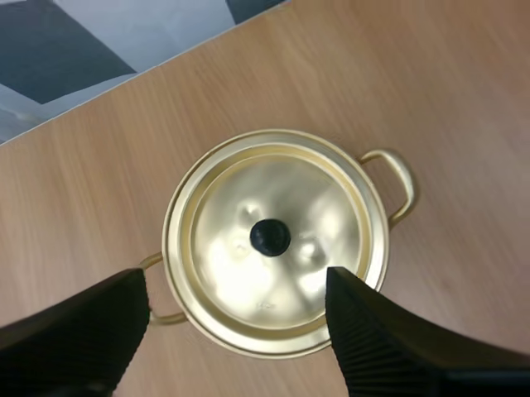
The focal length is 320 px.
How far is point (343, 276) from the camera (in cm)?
10.4
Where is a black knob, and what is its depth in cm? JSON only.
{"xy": [269, 233], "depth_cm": 21.9}
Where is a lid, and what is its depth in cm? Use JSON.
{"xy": [277, 207], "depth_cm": 25.4}
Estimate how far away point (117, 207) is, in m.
0.356
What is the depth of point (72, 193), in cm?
37.1
